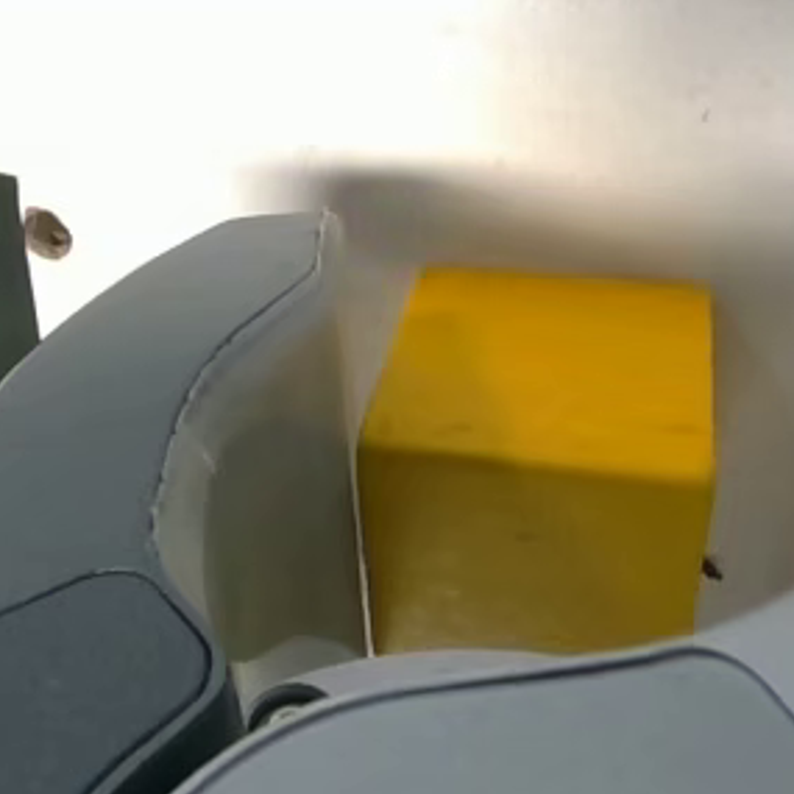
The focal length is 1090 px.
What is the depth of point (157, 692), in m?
0.067
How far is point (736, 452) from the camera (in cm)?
16.2
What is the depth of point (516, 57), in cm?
13.7
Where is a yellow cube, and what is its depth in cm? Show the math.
Pixel: (539, 433)
Edge pixels: (357, 459), (711, 459)
Size in pixels = 711 - 357 = 354 px
Real size ≈ 3.8 cm
Depth = focal length · real size / size in pixels = 1090 · 3.8 / 354 = 11.7 cm
